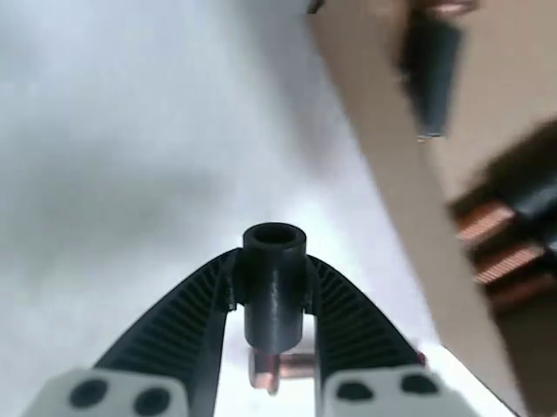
Prompt: Would the copper bolt at x=488, y=219 survive a crop that discards the right half of the image?
Response: No.

Prompt: If the camera rolled a half turn around its lens axis, which side of the image would the copper bolt at x=488, y=219 be on, right or left?
Response: Left.

